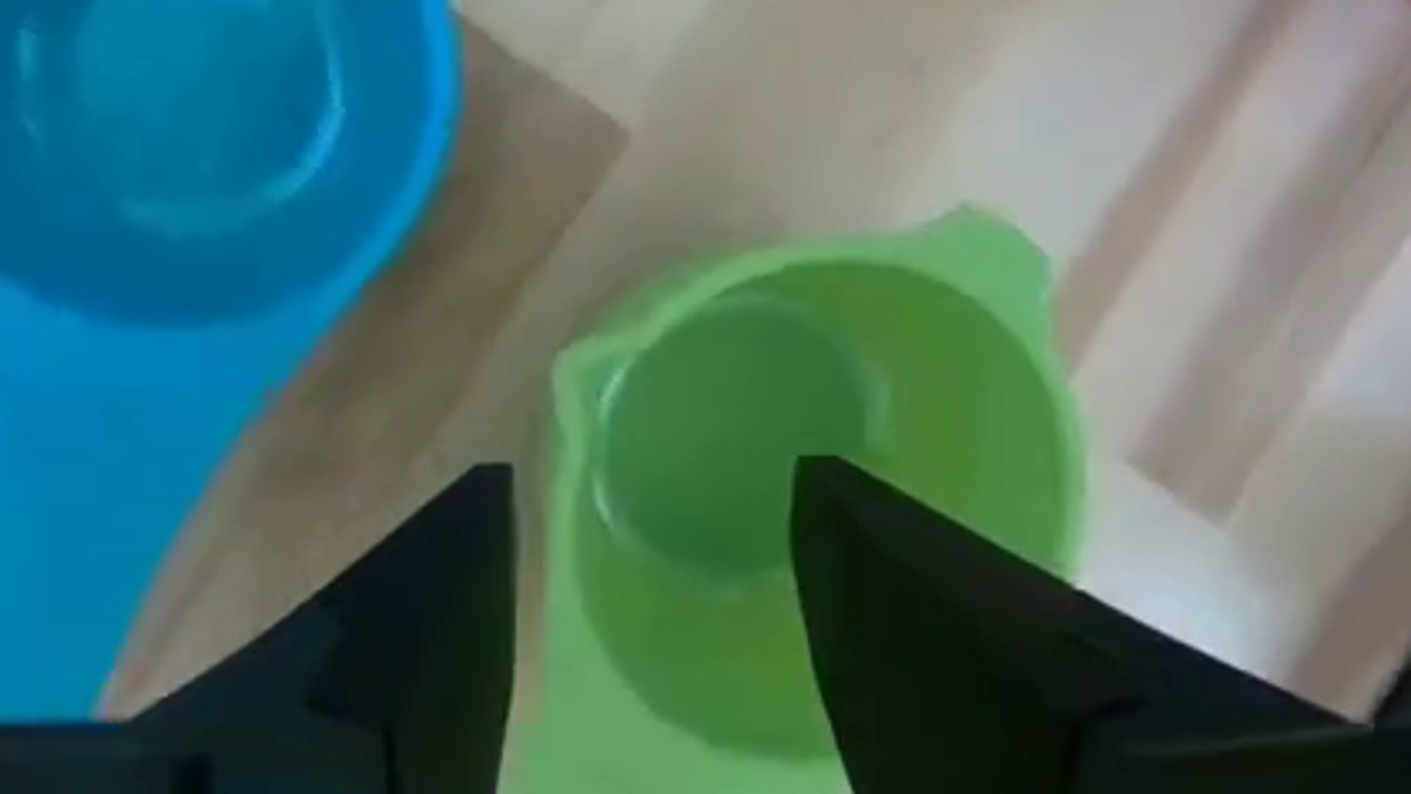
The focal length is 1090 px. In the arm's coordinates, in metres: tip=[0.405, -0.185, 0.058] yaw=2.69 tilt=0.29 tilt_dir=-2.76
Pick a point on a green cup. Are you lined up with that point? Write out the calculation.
Green cup: pixel (718, 450)
Spot straight below the gripper: (544, 394)
Gap right in the picture ≈ 0.027 m
Gap up in the picture ≈ -0.009 m
Picture right, in the arm's axes = (cos(yaw), sin(yaw)) = (cos(2.69), sin(2.69)) = (-0.900, 0.436)
Picture up, in the arm's axes = (-sin(yaw), cos(yaw)) = (-0.436, -0.900)
Move = gap right × picture right + gap up × picture up = 0.027 × (-0.900, 0.436) + (-0.009) × (-0.436, -0.900) = (-0.020, 0.020) m
New position = tip + move = (0.405, -0.185) + (-0.020, 0.020) = (0.385, -0.165) m
Distance to move = √((-0.020)² + 0.020²) = 0.028 m
Lined up (within 0.02 m)? 0.028 ≥ 0.02, so no
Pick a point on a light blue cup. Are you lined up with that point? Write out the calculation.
Light blue cup: pixel (125, 58)
Spot straight below the gripper: (544, 394)
Gap right in the picture ≈ -0.058 m
Gap up in the picture ≈ 0.049 m
Picture right, in the arm's axes = (cos(yaw), sin(yaw)) = (cos(2.69), sin(2.69)) = (-0.900, 0.436)
Picture up, in the arm's axes = (-sin(yaw), cos(yaw)) = (-0.436, -0.900)
Move = gap right × picture right + gap up × picture up = -0.058 × (-0.900, 0.436) + 0.049 × (-0.436, -0.900) = (0.031, -0.069) m
New position = tip + move = (0.405, -0.185) + (0.031, -0.069) = (0.436, -0.254) m
Distance to move = √(0.031² + (-0.069)²) = 0.076 m
Lined up (within 0.02 m)? 0.076 ≥ 0.02, so no
